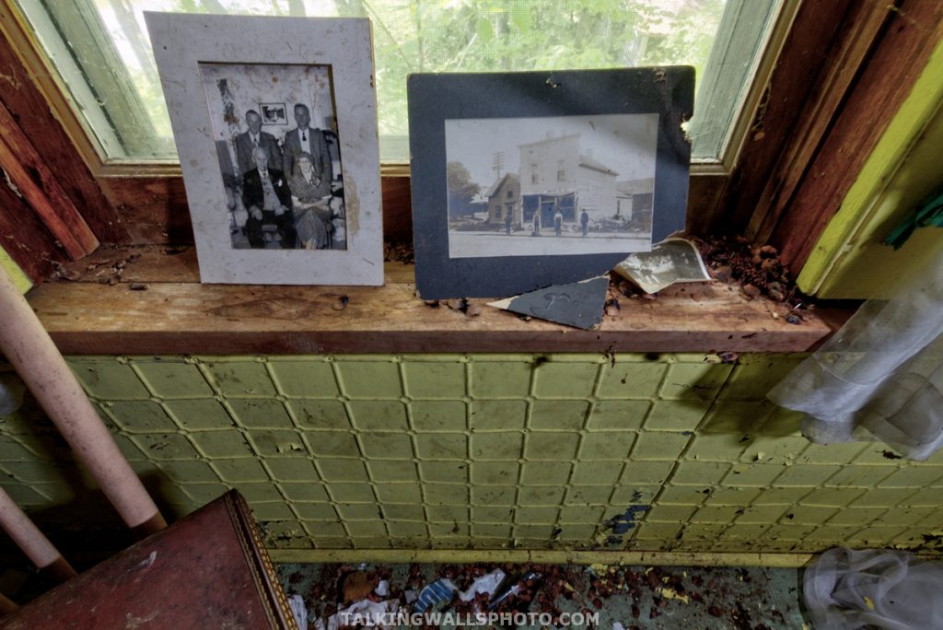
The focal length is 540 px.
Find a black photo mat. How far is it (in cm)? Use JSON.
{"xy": [535, 106], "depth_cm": 44.8}
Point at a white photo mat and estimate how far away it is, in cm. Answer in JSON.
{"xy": [203, 131], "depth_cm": 45.1}
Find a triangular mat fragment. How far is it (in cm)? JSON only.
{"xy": [563, 303], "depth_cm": 49.0}
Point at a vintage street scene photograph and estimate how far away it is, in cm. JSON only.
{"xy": [551, 185], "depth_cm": 47.7}
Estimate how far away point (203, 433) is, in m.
0.59
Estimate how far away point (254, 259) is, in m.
0.50
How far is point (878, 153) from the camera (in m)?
0.41
